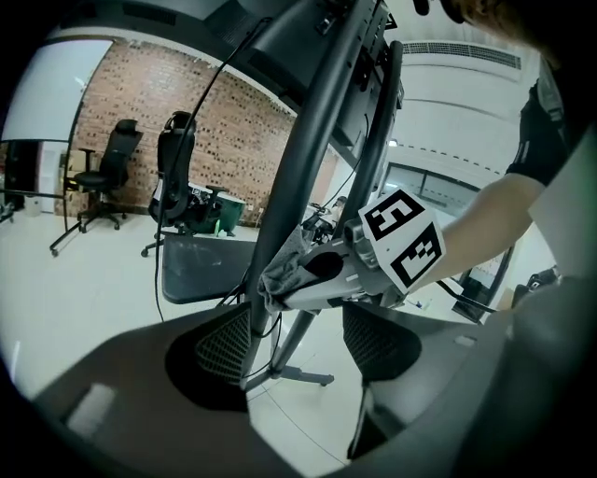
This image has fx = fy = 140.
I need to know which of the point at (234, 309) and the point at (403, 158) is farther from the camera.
the point at (403, 158)

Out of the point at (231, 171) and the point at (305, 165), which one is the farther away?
the point at (231, 171)

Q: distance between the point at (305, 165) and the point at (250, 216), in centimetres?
284cm

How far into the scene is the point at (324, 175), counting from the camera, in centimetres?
373cm

